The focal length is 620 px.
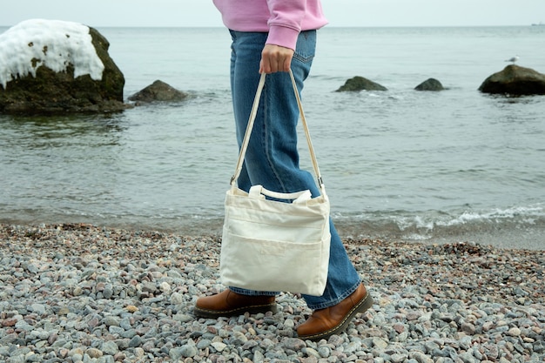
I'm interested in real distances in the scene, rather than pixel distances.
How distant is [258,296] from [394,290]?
137 centimetres

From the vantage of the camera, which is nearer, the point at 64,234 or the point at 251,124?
the point at 251,124

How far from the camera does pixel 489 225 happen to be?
22.1ft

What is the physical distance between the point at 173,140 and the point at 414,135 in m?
4.47

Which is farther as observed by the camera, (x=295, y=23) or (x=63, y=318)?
(x=63, y=318)

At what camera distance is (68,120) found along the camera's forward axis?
43.0ft

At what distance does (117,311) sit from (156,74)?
2341cm

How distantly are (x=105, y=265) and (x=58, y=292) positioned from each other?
0.74m

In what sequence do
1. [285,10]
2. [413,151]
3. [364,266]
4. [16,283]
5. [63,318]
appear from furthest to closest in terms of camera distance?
[413,151] > [364,266] > [16,283] > [63,318] > [285,10]

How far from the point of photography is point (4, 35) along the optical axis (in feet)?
46.5

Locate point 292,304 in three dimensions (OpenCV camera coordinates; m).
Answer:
(0.10, 0.64, 3.27)

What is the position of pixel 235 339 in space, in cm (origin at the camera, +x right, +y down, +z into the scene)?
(-17, 71, 282)

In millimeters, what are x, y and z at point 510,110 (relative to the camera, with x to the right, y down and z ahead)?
(5638, -1670, 14750)

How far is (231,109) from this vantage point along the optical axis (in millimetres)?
15469

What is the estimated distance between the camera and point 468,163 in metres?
9.38

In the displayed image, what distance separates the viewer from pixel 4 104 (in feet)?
45.6

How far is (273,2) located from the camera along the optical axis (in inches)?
93.2

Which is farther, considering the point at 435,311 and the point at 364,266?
the point at 364,266

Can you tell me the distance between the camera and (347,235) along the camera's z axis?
6.45 meters

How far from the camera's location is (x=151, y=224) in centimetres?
680

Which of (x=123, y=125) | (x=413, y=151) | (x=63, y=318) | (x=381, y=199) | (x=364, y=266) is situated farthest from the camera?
(x=123, y=125)

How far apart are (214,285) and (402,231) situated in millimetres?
3332

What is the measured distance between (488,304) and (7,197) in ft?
19.9
